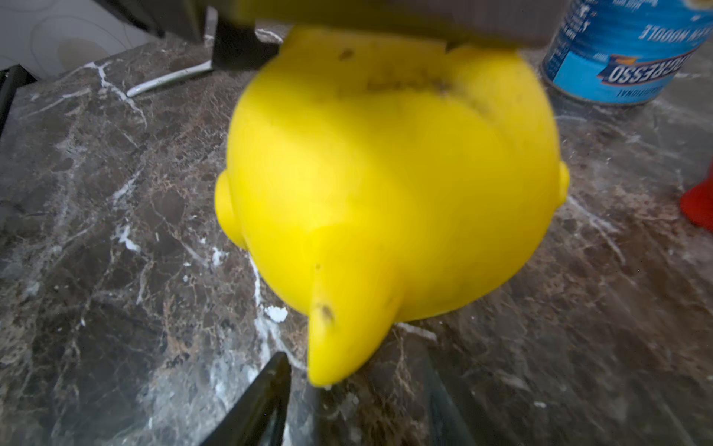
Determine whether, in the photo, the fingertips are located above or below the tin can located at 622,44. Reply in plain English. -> In the photo, the fingertips are below the tin can located at 622,44.
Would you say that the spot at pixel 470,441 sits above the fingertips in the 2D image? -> No.
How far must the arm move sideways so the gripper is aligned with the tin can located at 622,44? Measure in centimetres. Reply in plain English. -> Compared with the fingertips, the tin can located at 622,44 sits off to the side by 17.2 centimetres right.
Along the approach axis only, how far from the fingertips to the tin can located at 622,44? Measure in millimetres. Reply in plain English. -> The approach-axis offset between the TCP and the tin can located at 622,44 is 131 millimetres.
